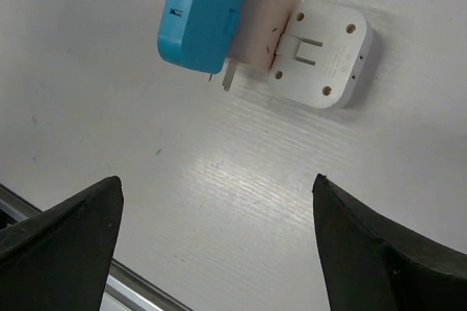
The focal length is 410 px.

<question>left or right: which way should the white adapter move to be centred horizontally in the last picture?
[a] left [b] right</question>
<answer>[a] left</answer>
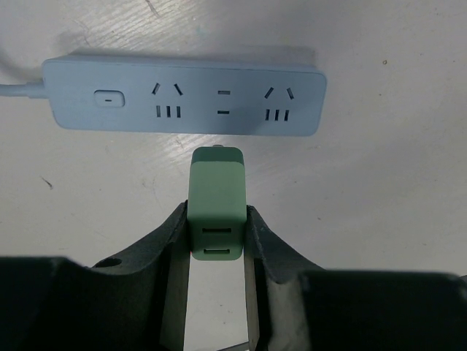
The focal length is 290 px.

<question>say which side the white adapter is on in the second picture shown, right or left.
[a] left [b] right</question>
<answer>[a] left</answer>
